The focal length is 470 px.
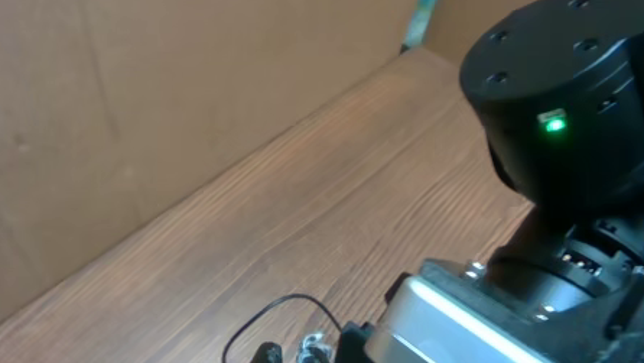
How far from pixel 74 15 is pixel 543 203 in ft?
1.397

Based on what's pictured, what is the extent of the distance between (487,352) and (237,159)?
69.6 cm

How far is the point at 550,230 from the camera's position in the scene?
188mm

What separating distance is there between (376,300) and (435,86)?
1.727 ft

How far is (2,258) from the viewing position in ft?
1.646

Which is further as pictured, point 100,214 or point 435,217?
point 435,217

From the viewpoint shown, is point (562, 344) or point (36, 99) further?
point (36, 99)

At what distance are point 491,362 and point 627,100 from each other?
97mm

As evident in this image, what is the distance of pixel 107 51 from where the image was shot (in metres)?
0.471

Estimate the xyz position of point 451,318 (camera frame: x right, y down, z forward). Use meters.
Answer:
(0.030, 0.032, 0.111)

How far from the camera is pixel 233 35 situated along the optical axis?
604 mm

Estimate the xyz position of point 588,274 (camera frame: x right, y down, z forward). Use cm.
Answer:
(9.6, 3.4, 17.2)

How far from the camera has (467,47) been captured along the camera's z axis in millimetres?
1034

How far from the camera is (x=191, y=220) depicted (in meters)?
0.686

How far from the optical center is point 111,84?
1.630ft

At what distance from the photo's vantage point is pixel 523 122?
0.514 feet

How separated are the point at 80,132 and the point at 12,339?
270 millimetres

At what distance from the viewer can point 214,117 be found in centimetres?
66.6

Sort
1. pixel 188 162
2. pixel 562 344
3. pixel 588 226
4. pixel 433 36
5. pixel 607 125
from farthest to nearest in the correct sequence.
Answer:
pixel 433 36 → pixel 188 162 → pixel 588 226 → pixel 607 125 → pixel 562 344

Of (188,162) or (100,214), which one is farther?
(188,162)

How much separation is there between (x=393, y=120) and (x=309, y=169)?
8.51 inches

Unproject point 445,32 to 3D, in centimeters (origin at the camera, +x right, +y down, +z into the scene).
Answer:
(26.8, -32.4, 105.3)

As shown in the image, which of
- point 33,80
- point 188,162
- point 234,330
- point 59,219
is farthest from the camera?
point 188,162
